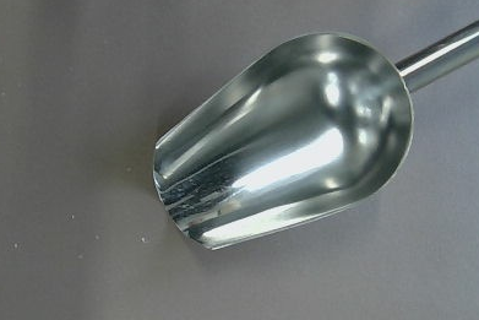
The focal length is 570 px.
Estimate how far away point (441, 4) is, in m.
0.354
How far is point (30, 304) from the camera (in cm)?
33.8
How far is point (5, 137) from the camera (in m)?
0.338
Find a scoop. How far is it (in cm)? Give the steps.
Position in the image: (287, 139)
Endpoints: (317, 35), (403, 159)
Apparent size = sqrt((403 - 317)^2 + (159 - 35)^2) = 151 px
True size ≈ 8.3 cm
Depth = focal length * true size / apparent size = 570 * 8.3 / 151 = 31.3 cm
